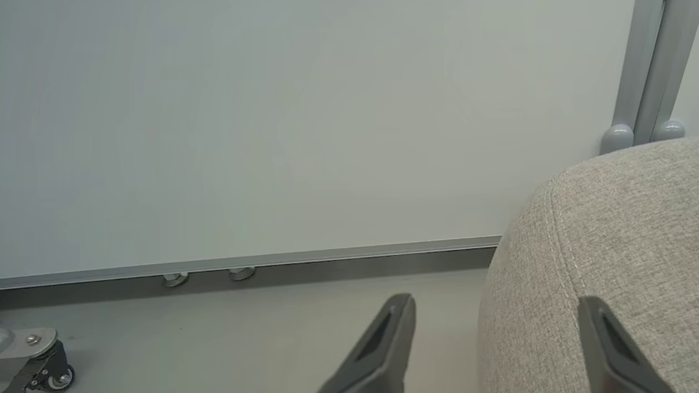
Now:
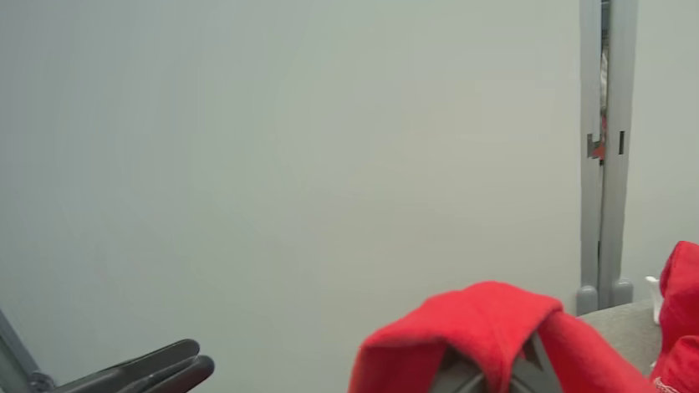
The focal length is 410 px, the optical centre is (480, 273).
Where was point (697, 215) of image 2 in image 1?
out of view
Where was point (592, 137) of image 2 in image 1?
out of view
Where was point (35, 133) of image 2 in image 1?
out of view
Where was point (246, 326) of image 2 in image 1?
[106, 141]
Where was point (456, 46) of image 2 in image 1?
out of view
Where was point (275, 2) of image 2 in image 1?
out of view
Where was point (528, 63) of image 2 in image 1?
out of view
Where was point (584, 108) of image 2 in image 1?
out of view
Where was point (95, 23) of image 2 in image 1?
out of view
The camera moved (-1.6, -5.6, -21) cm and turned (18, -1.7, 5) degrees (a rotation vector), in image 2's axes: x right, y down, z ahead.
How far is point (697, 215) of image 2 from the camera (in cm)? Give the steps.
Match in image 1: out of view, so can't triangulate
Estimated depth ~ 70.7 cm
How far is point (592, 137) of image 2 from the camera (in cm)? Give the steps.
Match in image 1: out of view, so can't triangulate
Estimated depth ~ 63.5 cm
